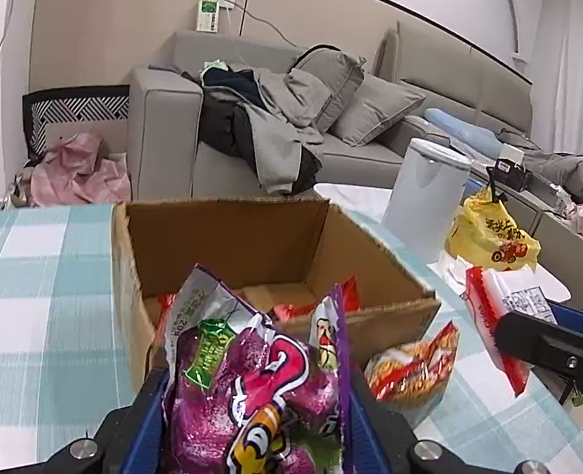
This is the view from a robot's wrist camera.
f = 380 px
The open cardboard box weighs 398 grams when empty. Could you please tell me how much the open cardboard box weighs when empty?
The open cardboard box weighs 398 grams when empty.
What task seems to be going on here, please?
Packing snack packets into a box
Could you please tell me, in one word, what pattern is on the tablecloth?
Checked
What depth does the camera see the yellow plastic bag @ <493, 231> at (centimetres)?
93.9 cm
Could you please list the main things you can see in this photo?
There is a cardboard box, several colourful packets, a white cylindrical container, a table with a checked cloth, and a grey sofa with cushions and clothes on it.
